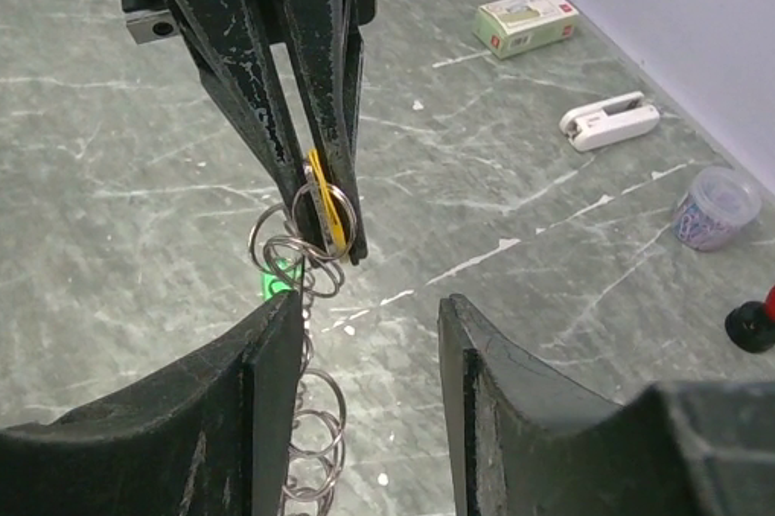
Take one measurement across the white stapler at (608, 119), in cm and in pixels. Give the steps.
Actual size ≈ 4.4 cm
Opposite edges: (603, 101), (616, 142)
Apparent size = √((616 - 603)² + (142 - 101)²) = 43 px
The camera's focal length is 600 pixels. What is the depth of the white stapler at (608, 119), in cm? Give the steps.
Depth = focal length · actual size / apparent size = 600 · 4.4 / 43 = 61.4 cm
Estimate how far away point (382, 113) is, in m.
0.600
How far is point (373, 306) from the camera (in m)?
0.478
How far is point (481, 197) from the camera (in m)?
0.557
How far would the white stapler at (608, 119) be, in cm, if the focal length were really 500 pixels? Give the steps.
Depth = focal length · actual size / apparent size = 500 · 4.4 / 43 = 51.2 cm
